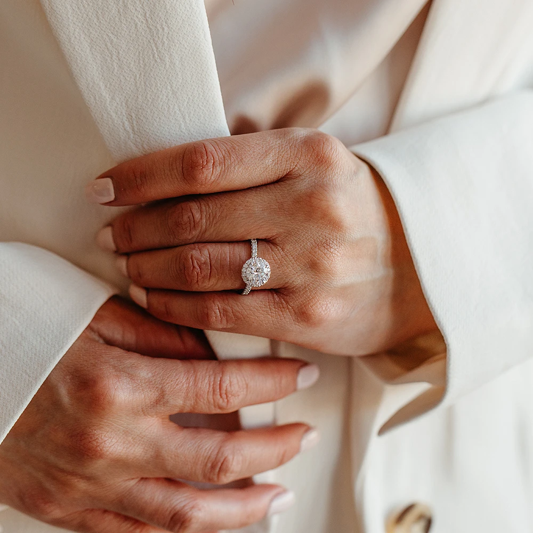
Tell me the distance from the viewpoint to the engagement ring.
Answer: 9.9 in.
